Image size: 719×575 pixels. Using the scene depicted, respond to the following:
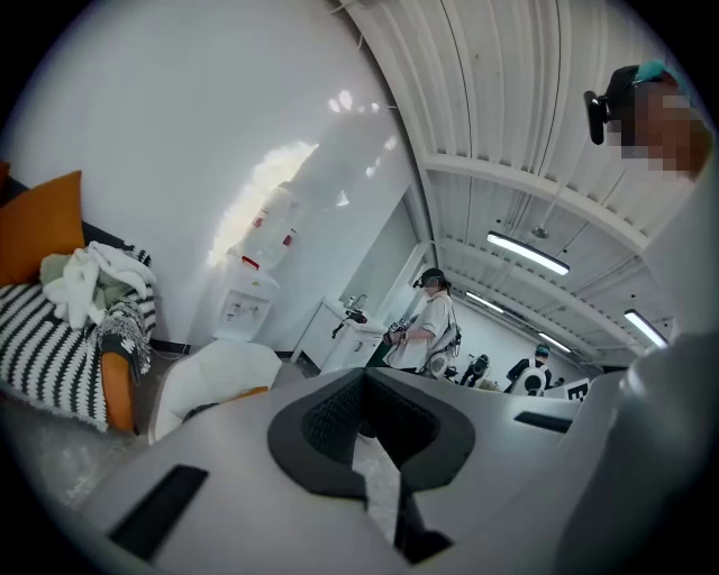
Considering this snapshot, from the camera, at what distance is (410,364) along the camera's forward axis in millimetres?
1139

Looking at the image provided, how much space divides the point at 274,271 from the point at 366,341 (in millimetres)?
1201

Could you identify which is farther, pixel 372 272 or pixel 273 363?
pixel 372 272

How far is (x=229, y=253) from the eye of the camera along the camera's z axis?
0.833 meters

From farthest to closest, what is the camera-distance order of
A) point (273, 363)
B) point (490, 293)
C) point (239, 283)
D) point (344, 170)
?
1. point (490, 293)
2. point (344, 170)
3. point (273, 363)
4. point (239, 283)

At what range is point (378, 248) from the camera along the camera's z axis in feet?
7.783

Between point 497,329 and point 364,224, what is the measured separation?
15.932 feet

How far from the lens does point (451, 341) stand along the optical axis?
3.705 ft

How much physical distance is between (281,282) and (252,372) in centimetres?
70.8

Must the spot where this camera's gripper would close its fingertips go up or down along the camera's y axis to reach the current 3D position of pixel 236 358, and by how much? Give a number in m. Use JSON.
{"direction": "down", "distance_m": 0.290}

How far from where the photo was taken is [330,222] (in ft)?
4.431

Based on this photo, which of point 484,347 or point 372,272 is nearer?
point 372,272

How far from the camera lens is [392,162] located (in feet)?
5.021

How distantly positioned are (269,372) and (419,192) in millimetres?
2662

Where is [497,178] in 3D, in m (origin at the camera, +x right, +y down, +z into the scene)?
(1.320, -1.085, 1.238)

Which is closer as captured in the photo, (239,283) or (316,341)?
(239,283)

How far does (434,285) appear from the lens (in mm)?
1286

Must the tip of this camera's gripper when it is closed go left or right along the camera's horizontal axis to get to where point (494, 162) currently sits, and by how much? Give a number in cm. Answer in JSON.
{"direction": "right", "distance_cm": 134.8}

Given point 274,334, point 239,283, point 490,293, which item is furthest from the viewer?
point 490,293

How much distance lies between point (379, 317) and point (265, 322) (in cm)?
237.9

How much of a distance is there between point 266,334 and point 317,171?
53.66 inches

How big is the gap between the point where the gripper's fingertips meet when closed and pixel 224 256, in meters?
1.143

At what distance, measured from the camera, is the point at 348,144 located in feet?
3.594

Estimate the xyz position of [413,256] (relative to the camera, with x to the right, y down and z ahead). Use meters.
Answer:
(1.051, -0.645, 3.384)

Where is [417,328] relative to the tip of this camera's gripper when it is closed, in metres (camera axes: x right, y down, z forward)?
(0.392, 0.246, 1.090)

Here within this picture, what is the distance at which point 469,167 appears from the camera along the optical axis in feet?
4.493

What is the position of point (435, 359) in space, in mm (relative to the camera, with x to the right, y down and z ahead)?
(526, 526, 1128)
